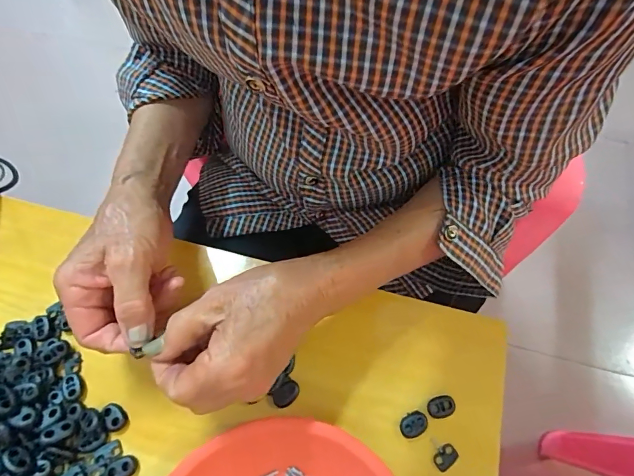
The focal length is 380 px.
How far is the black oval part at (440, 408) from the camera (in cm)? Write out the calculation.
Edges: (426, 407), (455, 407)
Actual size ≈ 2.3 cm
Size in pixels = 455 − 426 = 29 px
Depth = focal length × actual size ÷ size in pixels = 380 × 2.3 ÷ 29 = 30.1 cm
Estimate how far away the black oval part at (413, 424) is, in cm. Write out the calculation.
Edges: (399, 424), (428, 424)
Actual size ≈ 2.2 cm
Size in pixels = 428 − 399 = 29 px
Depth = focal length × actual size ÷ size in pixels = 380 × 2.2 ÷ 29 = 28.8 cm
